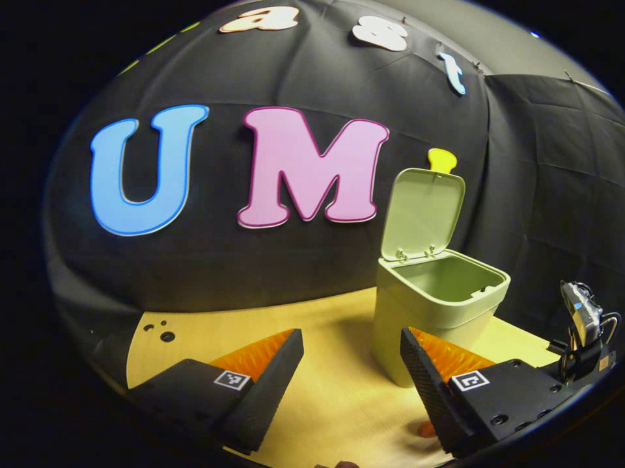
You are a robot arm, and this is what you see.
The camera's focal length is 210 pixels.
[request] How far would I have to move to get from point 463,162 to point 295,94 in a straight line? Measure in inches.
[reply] 25.9 inches
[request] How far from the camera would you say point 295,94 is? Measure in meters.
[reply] 0.380 meters
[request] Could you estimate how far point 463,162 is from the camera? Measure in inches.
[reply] 23.7 inches
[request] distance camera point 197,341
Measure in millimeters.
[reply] 433 millimeters
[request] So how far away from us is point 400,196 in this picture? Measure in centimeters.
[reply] 33.9 centimeters
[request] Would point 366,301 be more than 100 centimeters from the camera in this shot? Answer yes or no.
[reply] no
